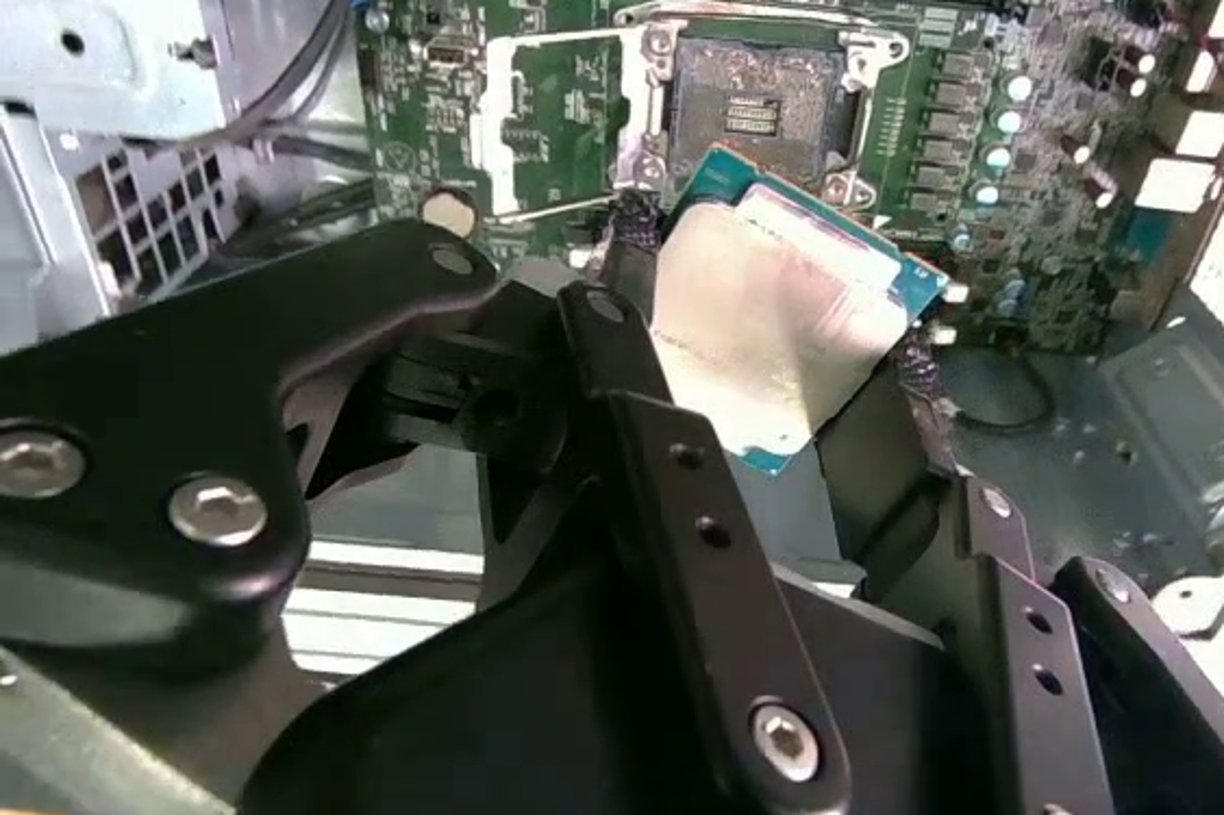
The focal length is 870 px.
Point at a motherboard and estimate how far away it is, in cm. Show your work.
Location: (935, 44)
Endpoints: (368, 106), (1212, 106)
Size in the image = 1212 - 368 = 844 px
Real size ≈ 29.6 cm
Distance from the camera = focal length · real size / size in the image = 870 · 29.6 / 844 = 30.5 cm
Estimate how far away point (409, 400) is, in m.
0.10
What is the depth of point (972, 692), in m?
0.08
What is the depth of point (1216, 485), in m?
0.26
